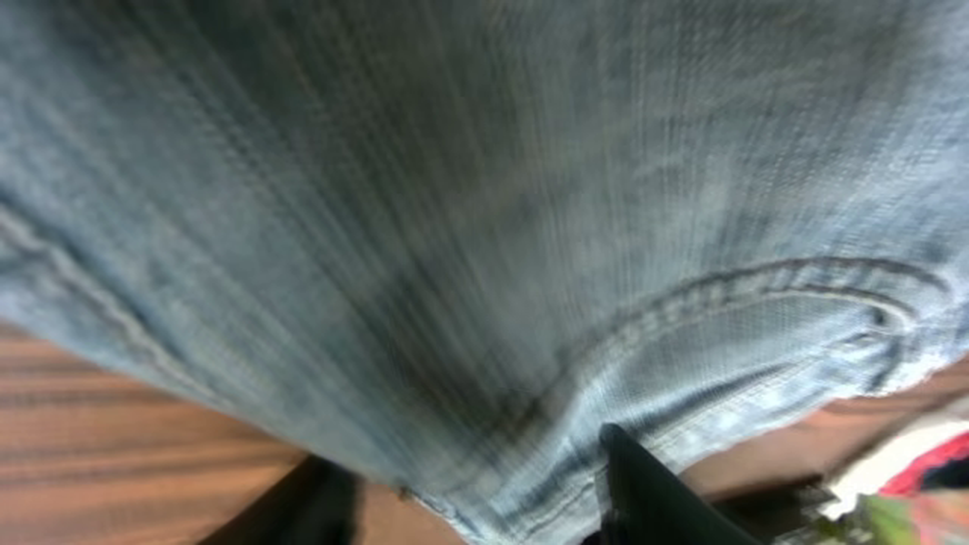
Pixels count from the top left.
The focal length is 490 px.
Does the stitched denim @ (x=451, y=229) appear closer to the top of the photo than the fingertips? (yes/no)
yes
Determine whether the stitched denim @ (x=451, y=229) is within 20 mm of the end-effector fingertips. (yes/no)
no
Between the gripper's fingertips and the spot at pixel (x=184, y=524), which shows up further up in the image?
the gripper's fingertips
